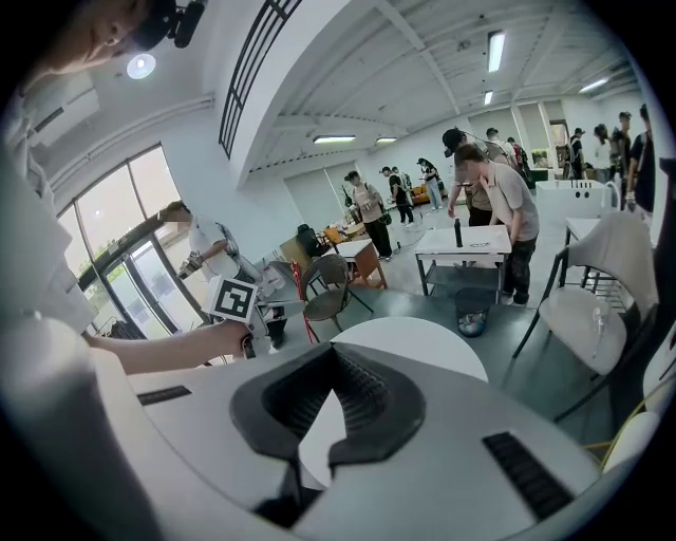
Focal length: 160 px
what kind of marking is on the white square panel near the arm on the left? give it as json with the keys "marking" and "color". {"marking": "blocky square code pattern", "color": "black"}
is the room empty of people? no, there are quite a few people standing around in it.
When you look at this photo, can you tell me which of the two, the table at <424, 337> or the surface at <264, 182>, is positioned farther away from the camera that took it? surface at <264, 182>
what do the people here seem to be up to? they seem to be trying out or recording with hand-held gripper devices around tables in a big room.
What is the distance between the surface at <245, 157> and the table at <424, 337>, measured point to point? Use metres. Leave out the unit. 3.20
